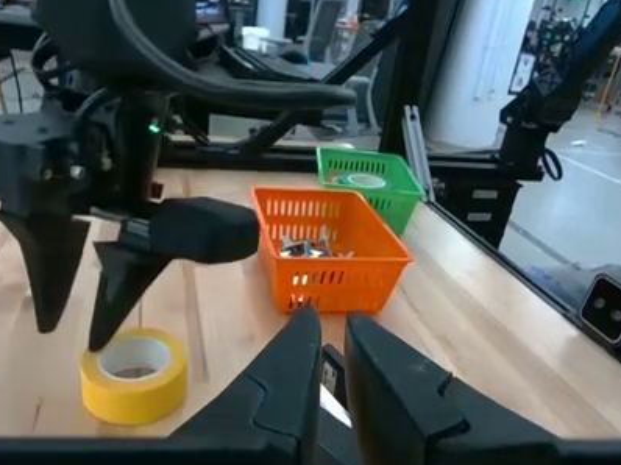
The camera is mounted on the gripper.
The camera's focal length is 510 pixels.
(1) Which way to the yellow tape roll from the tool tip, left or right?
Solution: left
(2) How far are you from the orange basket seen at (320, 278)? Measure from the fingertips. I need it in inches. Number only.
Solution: 10.9
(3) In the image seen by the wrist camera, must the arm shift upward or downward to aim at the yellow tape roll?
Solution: down
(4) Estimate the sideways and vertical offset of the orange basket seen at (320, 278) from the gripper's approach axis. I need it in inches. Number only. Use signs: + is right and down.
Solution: (0.6, 4.0)
